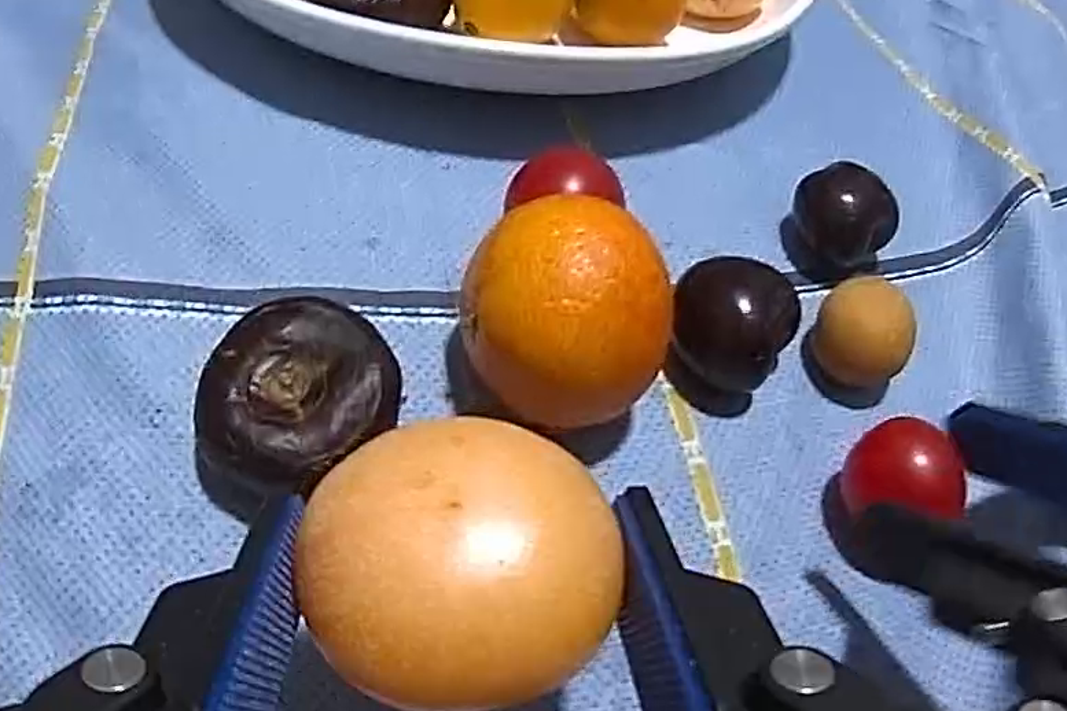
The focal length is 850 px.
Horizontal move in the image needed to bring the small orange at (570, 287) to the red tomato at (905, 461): right.
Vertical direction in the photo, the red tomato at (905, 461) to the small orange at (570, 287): up.
